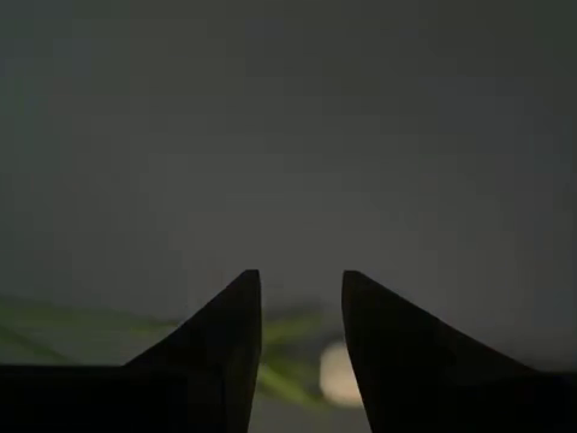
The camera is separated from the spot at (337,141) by 16.9 cm.
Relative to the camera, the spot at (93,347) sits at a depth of 27.6 cm.
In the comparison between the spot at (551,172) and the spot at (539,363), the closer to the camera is the spot at (551,172).
